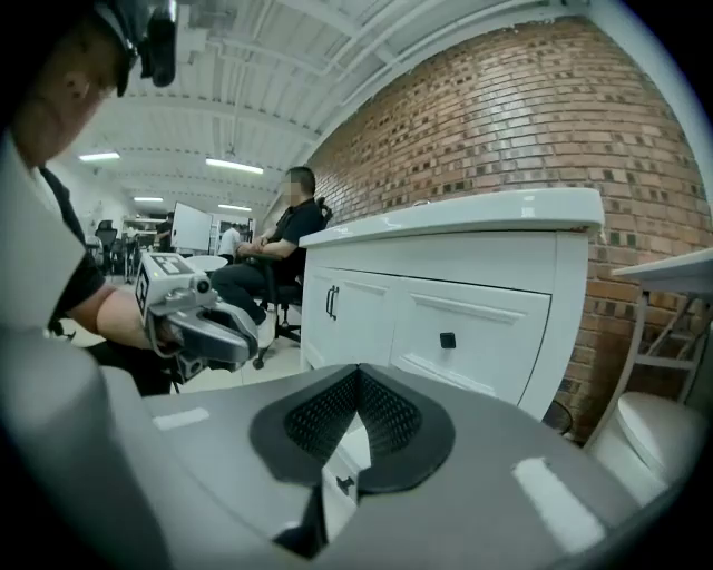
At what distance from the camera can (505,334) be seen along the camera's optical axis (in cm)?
21.2

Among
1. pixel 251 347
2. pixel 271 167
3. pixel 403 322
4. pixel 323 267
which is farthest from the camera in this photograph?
pixel 271 167

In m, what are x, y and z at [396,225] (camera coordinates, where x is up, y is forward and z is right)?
(0.127, 0.359, 0.086)

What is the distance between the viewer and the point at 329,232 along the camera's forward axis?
60.4 cm

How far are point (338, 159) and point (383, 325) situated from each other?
202.9 centimetres

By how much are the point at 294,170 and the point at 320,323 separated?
1082 millimetres

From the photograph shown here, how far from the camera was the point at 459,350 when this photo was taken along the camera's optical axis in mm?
273

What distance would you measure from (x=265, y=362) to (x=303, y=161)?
3.50m

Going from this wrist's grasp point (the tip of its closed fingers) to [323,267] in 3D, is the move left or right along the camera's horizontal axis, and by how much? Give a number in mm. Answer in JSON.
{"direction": "left", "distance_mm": 141}

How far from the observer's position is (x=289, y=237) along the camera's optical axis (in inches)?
38.75

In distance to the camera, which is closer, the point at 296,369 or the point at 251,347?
the point at 251,347

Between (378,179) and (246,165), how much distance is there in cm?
378.1

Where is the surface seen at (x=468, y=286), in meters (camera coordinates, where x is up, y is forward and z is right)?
(-0.008, 0.265, 0.196)

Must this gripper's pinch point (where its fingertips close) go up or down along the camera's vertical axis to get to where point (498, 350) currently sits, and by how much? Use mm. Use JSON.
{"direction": "down", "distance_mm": 60}

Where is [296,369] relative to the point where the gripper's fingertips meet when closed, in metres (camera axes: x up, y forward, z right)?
(-0.506, 0.866, -0.382)

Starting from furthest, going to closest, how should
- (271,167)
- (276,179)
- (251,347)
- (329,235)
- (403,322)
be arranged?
1. (276,179)
2. (271,167)
3. (329,235)
4. (403,322)
5. (251,347)

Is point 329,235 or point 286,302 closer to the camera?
point 329,235

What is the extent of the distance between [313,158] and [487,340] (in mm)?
3215

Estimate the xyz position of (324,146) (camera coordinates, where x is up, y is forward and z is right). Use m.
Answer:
(2.018, 2.067, -0.486)

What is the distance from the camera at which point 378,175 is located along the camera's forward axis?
1.16 metres

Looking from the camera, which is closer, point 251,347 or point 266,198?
point 251,347

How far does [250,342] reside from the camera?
14.1cm

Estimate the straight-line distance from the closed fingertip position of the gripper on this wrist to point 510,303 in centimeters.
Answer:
26.7

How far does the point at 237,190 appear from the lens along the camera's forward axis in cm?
381.5

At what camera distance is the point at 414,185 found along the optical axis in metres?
0.90

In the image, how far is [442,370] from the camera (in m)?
0.30

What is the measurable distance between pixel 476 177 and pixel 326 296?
0.89 m
